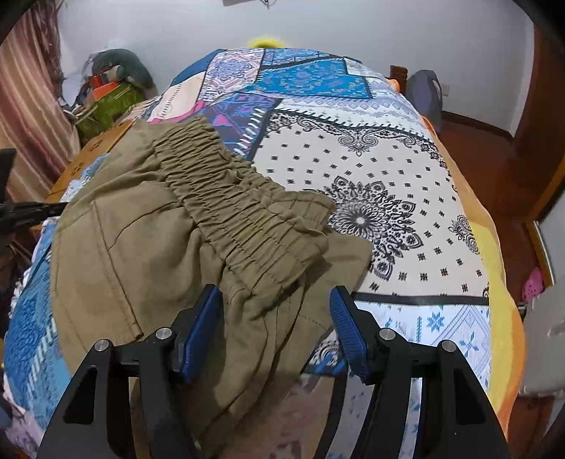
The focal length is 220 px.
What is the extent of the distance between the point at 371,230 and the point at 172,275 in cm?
14.9

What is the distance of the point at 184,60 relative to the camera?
3.684ft

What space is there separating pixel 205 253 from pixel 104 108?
1.639 m

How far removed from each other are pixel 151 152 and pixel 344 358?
223 millimetres

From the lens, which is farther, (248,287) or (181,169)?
(181,169)

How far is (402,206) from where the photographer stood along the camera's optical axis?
17.9 centimetres

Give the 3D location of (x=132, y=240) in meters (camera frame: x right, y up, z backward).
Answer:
(-0.097, -0.007, -0.122)

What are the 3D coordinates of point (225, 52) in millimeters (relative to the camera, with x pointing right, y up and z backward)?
(-186, 609, -565)

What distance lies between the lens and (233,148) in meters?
0.223

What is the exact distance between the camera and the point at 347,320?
8.6cm

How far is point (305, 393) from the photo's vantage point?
0.312 ft

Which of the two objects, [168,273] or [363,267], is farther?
[363,267]

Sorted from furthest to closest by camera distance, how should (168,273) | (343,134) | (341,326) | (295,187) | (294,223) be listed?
1. (343,134)
2. (295,187)
3. (294,223)
4. (168,273)
5. (341,326)

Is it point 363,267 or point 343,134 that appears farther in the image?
point 343,134

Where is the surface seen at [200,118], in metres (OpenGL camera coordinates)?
(-0.080, 0.111, -0.192)

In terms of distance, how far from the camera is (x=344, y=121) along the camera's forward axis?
10.27 inches

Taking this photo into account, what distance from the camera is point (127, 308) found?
0.102 m

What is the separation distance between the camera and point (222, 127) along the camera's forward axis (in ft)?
0.796

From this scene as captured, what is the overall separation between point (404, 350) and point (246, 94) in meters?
0.361

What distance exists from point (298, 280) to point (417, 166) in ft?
0.614

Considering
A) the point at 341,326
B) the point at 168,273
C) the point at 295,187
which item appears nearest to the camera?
the point at 341,326

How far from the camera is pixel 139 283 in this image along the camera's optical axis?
10.9 centimetres

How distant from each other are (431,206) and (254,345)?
18.8cm
